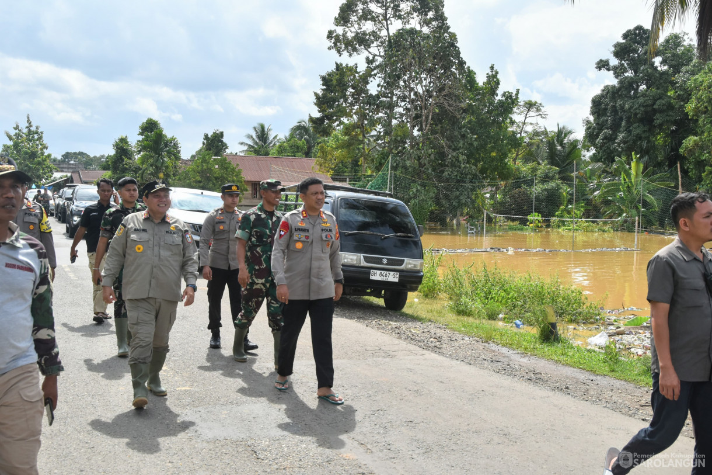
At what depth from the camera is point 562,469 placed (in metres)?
3.97

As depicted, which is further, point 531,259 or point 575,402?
point 531,259

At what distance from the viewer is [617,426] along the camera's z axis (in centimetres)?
495

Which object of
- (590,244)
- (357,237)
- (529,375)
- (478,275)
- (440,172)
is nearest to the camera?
(529,375)

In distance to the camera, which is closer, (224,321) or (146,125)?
(224,321)

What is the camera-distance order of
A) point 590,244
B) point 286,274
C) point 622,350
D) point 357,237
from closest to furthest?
1. point 286,274
2. point 622,350
3. point 357,237
4. point 590,244

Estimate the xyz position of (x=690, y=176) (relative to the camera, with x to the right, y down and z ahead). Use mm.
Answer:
(21791, -3952, 38781)

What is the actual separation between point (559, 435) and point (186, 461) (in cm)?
279

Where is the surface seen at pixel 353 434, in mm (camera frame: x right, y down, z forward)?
(-20, 1481, 4484)

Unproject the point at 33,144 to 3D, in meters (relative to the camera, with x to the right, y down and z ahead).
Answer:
(-32.85, -9.45, 60.69)

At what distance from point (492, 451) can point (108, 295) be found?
3366 mm

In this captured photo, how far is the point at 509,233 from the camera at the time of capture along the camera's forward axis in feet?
127

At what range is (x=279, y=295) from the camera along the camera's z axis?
5211 millimetres

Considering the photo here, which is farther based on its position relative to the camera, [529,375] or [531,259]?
[531,259]

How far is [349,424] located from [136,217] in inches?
98.6

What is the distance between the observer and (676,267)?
11.0ft

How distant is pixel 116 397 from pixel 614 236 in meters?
36.4

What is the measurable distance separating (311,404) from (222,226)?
296 cm

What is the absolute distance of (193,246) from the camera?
5293 millimetres

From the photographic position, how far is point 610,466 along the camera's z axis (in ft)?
12.0

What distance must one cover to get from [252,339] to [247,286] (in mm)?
1489

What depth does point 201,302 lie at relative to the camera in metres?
10.2

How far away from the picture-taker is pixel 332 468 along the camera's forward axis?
3855 millimetres
